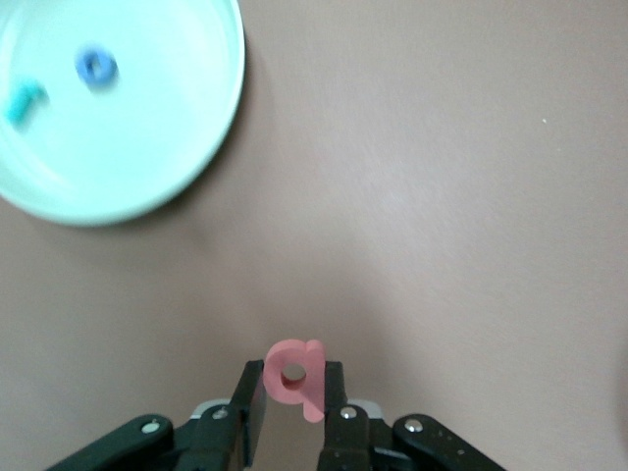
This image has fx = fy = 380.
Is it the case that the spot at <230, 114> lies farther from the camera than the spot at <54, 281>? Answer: No
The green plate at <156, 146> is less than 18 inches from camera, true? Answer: Yes
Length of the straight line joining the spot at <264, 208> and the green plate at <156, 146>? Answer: 3.2 inches
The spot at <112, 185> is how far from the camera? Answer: 9.7 inches
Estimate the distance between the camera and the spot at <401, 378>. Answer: 9.3 inches
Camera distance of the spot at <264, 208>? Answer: 9.7 inches
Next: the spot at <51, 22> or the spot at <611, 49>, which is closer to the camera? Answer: The spot at <611, 49>
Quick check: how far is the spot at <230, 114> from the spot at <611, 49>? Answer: 8.9 inches
